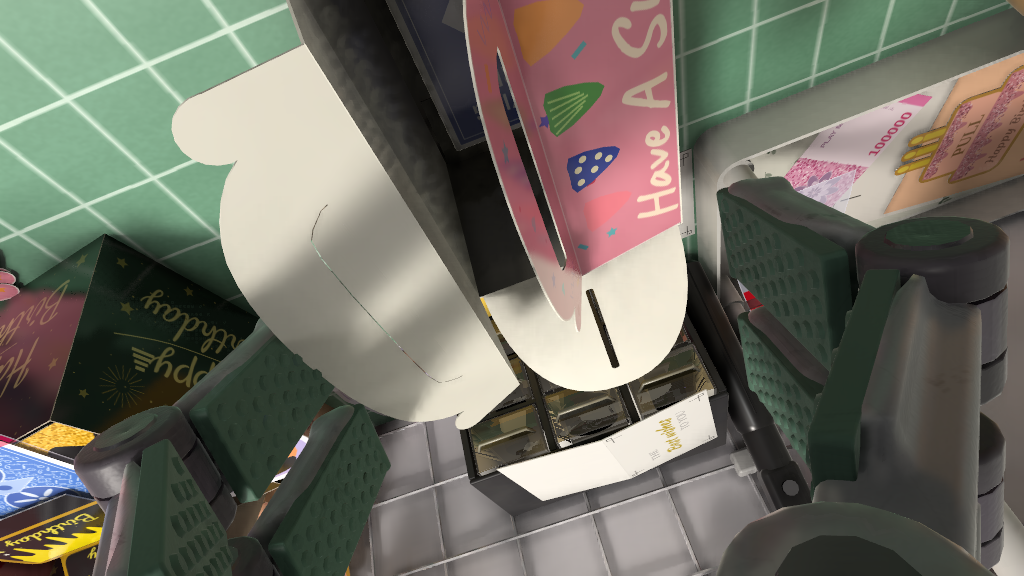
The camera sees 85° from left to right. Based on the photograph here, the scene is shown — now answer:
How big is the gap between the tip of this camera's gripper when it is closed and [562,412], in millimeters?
177

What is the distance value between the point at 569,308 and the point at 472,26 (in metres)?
0.093

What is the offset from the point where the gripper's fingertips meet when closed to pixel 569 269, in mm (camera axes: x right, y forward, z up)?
(13, 49, 22)

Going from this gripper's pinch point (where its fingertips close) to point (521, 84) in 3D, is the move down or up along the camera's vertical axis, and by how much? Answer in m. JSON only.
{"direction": "up", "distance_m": 0.064}

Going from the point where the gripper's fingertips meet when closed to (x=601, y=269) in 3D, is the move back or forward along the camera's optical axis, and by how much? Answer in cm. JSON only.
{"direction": "forward", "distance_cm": 8.0}

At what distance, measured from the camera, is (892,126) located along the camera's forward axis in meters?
0.301

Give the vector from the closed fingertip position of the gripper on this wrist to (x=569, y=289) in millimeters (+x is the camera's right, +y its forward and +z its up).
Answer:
(13, 47, 16)

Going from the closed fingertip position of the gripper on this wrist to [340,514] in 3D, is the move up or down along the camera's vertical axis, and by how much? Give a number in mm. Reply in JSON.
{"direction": "down", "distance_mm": 33}

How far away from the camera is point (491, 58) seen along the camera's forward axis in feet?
0.363

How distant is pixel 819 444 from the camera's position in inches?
1.88

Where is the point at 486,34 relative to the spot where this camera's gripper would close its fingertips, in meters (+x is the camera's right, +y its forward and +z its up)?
(-0.010, -0.020, 0.065)

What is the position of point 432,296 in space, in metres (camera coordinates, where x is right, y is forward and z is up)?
(-0.019, 0.133, -0.002)

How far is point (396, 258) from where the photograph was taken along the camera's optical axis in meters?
0.120

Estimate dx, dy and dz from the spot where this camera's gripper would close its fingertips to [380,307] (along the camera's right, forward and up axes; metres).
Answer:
(-0.035, -0.002, 0.012)

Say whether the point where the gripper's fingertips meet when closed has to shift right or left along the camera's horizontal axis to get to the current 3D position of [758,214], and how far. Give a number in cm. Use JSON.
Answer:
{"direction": "right", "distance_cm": 3.8}

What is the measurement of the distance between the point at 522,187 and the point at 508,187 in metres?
0.012

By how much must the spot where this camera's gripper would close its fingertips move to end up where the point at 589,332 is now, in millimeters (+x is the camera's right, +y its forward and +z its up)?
(25, 88, -1)

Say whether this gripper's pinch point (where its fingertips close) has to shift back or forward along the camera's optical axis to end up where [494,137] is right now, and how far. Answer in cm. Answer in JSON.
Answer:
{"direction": "back", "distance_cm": 1.9}

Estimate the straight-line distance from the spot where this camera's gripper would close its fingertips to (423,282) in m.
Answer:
0.031
